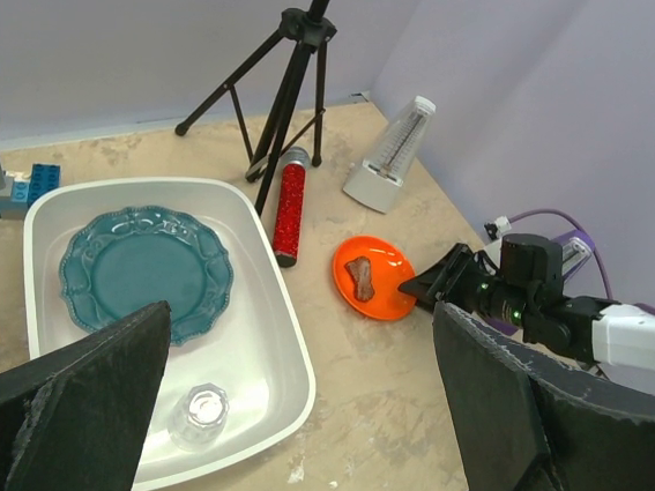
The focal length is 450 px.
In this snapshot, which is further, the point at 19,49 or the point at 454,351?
the point at 19,49

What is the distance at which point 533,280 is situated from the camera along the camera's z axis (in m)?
0.541

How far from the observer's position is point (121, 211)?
58.9 centimetres

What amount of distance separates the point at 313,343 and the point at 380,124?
1.833ft

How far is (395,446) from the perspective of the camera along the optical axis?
60.1 cm

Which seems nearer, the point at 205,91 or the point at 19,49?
the point at 19,49

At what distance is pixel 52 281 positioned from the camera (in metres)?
0.515

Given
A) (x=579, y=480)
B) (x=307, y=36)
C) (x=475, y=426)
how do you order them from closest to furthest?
1. (x=579, y=480)
2. (x=475, y=426)
3. (x=307, y=36)

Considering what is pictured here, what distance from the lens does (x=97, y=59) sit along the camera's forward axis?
61.7 cm

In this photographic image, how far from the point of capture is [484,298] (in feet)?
1.990

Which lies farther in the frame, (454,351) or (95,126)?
(95,126)

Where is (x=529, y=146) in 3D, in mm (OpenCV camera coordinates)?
(360, -177, 796)

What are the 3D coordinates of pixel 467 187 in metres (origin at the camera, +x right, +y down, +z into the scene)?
(0.287, -0.119, 0.922)

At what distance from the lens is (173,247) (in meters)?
0.605

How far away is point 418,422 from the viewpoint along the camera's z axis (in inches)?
24.92

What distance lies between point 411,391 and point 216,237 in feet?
1.165

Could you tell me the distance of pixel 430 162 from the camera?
0.978m

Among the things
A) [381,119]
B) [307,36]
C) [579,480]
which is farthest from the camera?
[381,119]

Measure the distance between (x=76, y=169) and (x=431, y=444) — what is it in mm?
634

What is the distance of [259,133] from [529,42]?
493 mm

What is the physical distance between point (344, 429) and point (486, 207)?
0.532 metres

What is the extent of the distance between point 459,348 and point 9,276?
581mm

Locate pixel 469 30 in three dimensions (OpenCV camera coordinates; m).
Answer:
(0.265, -0.400, 0.827)
